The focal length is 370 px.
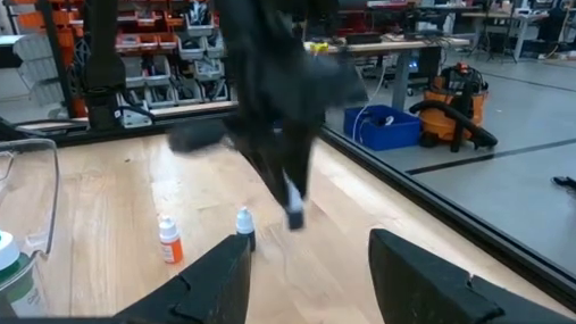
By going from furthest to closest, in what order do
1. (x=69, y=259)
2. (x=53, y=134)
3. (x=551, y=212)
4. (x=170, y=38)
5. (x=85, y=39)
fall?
1. (x=170, y=38)
2. (x=551, y=212)
3. (x=53, y=134)
4. (x=85, y=39)
5. (x=69, y=259)

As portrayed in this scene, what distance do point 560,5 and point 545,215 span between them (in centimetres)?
419.3

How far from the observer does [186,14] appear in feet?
7.662

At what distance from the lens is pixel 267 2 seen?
9.90 inches

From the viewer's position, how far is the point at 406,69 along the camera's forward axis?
3257mm

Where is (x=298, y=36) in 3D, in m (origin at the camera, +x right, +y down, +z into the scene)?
(0.007, -0.089, 0.266)

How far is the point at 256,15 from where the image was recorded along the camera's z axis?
0.265m

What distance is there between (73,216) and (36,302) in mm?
213

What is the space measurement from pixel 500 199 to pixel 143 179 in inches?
89.67

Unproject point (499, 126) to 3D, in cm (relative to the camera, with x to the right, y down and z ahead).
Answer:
(196.8, -32.5, 347.6)

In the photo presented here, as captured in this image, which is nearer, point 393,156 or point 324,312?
point 324,312

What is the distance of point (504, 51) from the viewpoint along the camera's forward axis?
17.563ft

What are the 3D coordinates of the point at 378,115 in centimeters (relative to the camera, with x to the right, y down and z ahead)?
(78.2, -39.9, 321.2)

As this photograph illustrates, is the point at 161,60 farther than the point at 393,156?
No

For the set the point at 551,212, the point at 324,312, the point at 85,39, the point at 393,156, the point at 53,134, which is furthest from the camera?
the point at 393,156

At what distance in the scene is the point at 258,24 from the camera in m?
0.266

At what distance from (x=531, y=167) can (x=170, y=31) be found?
2.675 metres

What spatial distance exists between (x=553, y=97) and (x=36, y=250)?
528.9 centimetres

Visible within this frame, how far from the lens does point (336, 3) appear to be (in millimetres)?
245

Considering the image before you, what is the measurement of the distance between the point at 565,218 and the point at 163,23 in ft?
8.715

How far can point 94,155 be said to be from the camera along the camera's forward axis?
62.6 centimetres

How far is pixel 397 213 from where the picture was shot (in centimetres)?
43.8
